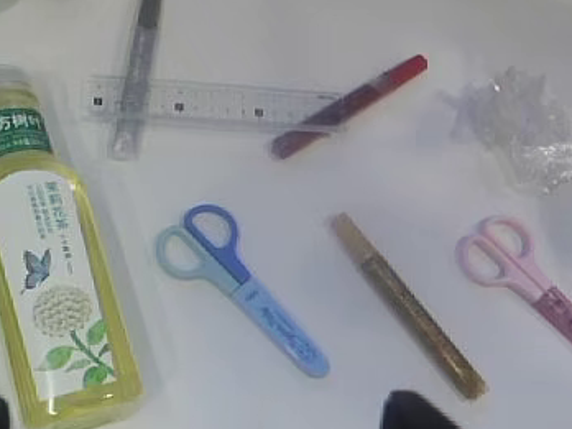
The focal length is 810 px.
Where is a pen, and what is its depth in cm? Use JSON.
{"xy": [364, 253], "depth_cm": 47.7}
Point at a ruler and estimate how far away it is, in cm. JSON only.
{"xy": [206, 106], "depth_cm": 51.1}
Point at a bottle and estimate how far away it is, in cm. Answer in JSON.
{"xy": [74, 373], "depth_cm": 37.6}
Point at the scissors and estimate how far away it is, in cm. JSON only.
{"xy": [516, 275], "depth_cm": 49.1}
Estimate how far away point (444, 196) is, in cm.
51.3
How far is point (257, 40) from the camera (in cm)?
54.1
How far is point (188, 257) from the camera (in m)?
0.472
